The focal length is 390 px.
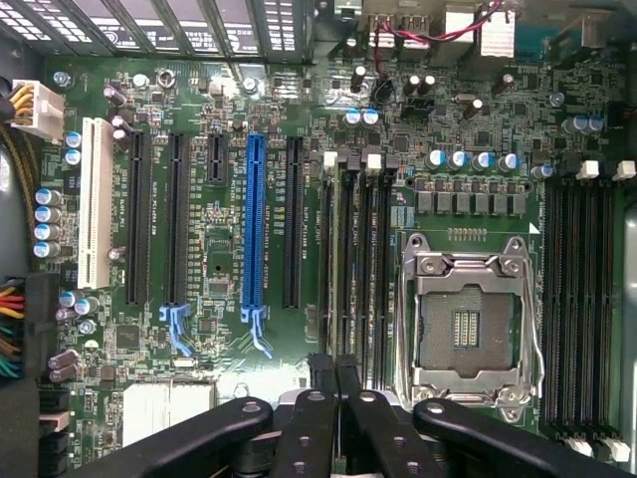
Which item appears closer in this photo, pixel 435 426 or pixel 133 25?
pixel 435 426

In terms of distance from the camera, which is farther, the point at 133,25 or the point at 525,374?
the point at 525,374

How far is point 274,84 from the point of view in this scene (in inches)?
8.34

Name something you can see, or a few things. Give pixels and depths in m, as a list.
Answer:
- green board [209,260]: 0.210 m
- processor socket [468,319]: 0.212 m

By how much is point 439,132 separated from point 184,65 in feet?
0.470

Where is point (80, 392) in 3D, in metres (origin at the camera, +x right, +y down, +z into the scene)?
(-0.127, 0.080, 0.207)

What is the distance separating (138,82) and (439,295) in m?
0.198

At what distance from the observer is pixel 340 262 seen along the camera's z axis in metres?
0.211

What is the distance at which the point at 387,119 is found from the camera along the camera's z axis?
8.43 inches

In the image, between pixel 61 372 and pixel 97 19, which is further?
pixel 61 372

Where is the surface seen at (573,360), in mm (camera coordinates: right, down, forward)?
(142, 65, 216)

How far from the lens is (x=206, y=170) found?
21.0 centimetres

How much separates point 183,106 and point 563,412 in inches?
10.50

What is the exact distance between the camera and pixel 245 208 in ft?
0.682

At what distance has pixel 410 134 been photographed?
8.44 inches

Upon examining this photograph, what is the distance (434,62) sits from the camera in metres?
0.210

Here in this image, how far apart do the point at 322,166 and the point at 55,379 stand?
175 mm

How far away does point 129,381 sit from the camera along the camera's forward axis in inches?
8.19
